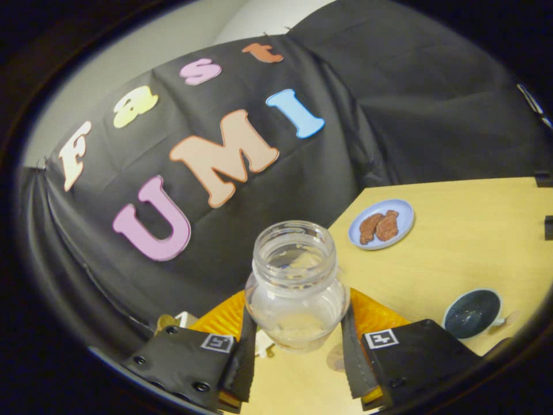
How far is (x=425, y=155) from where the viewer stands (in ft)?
2.528

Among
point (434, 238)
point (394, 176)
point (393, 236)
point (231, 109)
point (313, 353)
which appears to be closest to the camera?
point (313, 353)

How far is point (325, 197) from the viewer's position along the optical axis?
79.2 centimetres

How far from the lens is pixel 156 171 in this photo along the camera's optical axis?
1.991ft

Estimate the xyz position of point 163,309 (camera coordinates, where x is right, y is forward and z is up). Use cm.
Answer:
(-49.4, 57.0, -46.9)

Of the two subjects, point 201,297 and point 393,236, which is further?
point 201,297

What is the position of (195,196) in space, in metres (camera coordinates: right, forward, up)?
(-0.297, 0.648, 0.046)

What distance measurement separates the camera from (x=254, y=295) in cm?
9.8

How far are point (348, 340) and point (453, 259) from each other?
1.123ft

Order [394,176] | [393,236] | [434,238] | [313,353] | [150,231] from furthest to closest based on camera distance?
[394,176] → [150,231] → [393,236] → [434,238] → [313,353]

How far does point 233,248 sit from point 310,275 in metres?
0.643

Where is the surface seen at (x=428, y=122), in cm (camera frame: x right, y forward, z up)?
(75.2, 63.7, 52.4)

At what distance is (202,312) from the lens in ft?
2.053

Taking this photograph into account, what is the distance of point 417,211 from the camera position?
0.411 metres

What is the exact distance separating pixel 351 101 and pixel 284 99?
0.442m

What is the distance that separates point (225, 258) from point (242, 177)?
0.351 metres

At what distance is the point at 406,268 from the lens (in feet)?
0.961

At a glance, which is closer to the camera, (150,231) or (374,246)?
(374,246)

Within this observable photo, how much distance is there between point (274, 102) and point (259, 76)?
0.231 meters

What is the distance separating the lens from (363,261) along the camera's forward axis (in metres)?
0.389

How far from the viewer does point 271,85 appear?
75.9cm

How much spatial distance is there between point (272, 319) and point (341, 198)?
791mm

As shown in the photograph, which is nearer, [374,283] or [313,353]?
[313,353]
